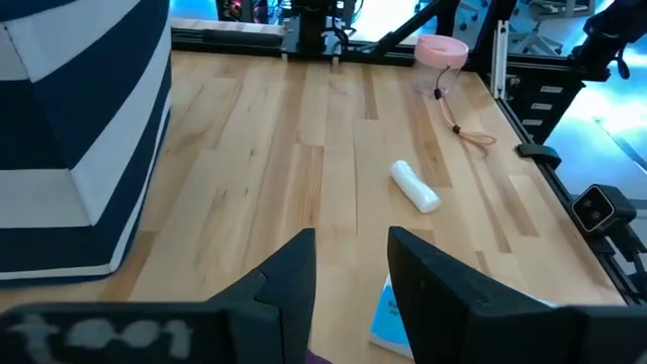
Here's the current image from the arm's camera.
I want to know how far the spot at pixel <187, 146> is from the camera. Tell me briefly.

48.1 cm from the camera.

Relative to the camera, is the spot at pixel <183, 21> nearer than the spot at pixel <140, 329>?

no

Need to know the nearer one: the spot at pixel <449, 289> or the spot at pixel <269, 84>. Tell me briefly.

The spot at pixel <449, 289>, it seems.

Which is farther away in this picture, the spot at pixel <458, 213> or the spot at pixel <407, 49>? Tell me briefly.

the spot at pixel <407, 49>

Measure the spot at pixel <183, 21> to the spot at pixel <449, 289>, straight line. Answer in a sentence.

I get 93.0 cm.

